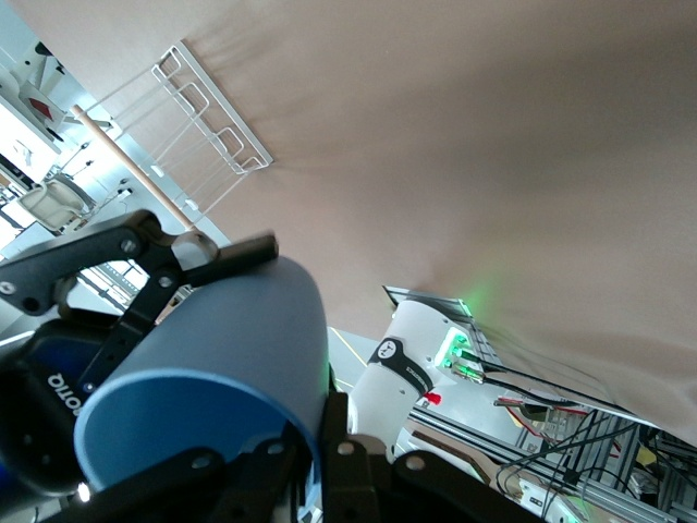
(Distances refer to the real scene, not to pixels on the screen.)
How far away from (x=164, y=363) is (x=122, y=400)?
45 mm

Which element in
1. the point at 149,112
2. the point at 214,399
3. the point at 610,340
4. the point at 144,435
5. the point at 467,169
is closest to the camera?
the point at 144,435

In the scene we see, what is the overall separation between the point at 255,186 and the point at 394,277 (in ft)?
1.113

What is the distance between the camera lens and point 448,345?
0.758m

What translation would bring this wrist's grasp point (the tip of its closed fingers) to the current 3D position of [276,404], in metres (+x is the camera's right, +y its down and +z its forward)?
(-0.011, -0.019, -0.043)

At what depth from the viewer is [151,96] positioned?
31.12 inches

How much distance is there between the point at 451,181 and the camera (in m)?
0.516

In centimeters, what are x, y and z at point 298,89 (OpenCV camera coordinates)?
(-6.9, -22.9, 55.5)

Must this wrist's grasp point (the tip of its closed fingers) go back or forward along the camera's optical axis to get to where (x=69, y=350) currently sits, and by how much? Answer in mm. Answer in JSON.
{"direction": "forward", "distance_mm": 44}

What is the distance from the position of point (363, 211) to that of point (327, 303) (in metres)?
0.513

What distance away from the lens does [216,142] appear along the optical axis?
768 millimetres

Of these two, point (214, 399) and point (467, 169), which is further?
point (467, 169)

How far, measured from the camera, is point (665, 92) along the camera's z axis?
1.020 ft

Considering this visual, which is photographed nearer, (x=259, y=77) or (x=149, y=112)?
(x=259, y=77)

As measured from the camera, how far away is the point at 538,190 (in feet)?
1.466

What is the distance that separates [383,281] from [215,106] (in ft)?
1.450

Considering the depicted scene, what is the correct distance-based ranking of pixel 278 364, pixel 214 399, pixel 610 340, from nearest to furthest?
pixel 278 364 < pixel 214 399 < pixel 610 340

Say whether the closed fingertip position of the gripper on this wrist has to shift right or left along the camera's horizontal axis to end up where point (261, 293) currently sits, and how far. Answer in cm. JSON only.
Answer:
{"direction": "left", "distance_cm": 2.4}

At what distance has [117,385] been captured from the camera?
121mm

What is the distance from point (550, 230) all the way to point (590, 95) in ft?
0.560

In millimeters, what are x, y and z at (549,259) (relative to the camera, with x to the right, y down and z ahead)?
(244, -4, 516)

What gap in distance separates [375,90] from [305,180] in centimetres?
27.3

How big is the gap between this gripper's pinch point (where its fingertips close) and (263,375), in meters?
0.049

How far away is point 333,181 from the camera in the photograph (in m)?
0.673

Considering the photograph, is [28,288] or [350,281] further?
[350,281]

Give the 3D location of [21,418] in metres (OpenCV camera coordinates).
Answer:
(-0.162, 0.077, 0.205)

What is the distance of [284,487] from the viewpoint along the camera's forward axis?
10.2cm
